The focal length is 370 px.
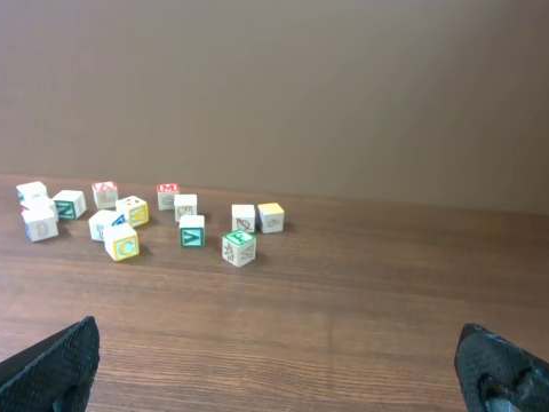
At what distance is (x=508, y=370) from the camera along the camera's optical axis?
7.4cm

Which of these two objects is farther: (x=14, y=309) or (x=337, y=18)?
(x=337, y=18)

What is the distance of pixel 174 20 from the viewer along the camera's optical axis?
530 mm

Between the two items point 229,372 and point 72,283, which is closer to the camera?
point 229,372

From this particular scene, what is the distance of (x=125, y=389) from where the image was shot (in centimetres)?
28.5

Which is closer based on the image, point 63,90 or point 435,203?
point 63,90

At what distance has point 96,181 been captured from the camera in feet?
2.09

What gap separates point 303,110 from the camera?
0.58m

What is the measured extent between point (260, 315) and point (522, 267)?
0.36 meters

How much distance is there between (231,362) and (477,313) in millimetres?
268

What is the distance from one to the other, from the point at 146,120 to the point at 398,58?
1.312 feet

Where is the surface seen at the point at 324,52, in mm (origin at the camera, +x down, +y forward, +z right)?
(-227, 544, 74)

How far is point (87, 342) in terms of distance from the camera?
8.9cm

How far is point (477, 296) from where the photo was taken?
420 mm

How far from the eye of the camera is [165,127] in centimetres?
59.9

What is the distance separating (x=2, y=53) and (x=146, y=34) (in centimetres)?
22.4

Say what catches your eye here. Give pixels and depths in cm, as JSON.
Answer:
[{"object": "plain brown wall", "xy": [281, 93], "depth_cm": 57.1}]

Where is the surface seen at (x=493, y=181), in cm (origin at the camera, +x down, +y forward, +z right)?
(-4.2, 62.6, 37.4)
